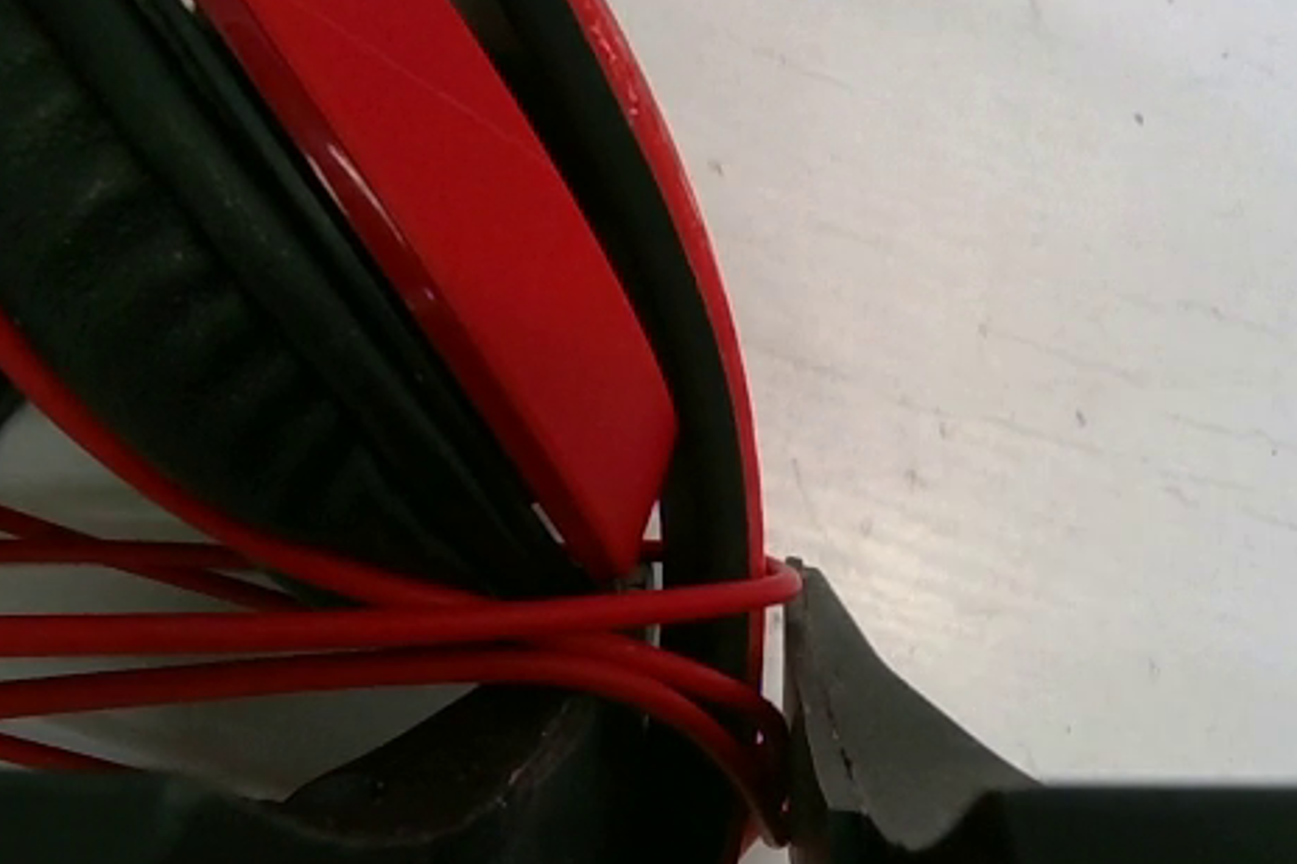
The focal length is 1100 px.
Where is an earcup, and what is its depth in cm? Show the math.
Position in the image: (76, 169)
Edges: (36, 351), (262, 182)
Apparent size = √((262 − 36)² + (351 − 182)²) = 282 px
Physical size ≈ 1.9 cm
Depth = focal length × physical size / apparent size = 1100 × 1.9 / 282 = 7.4 cm
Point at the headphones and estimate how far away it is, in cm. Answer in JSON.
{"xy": [311, 216], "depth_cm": 7.4}
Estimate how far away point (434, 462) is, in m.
0.082
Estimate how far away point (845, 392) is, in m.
0.172
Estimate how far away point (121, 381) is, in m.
0.074
